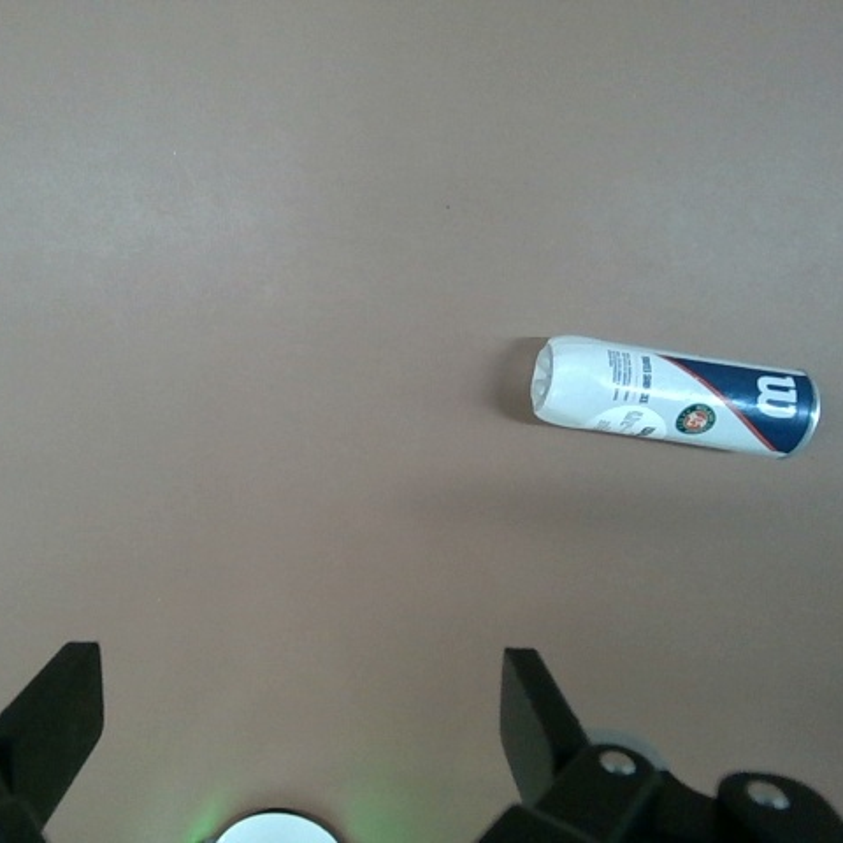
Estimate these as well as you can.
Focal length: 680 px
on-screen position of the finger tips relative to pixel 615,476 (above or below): Below.
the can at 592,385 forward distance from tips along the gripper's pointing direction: 0.37 meters.
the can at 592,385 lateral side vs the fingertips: Right.
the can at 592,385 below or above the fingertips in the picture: Above.
